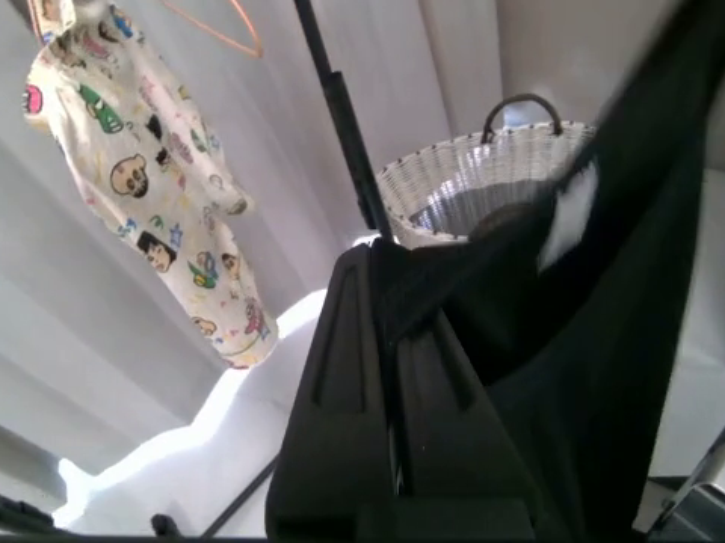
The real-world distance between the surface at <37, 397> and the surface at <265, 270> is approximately 56.9 cm.
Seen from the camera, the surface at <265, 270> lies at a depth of 123.5 cm.
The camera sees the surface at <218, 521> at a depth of 103.7 cm.
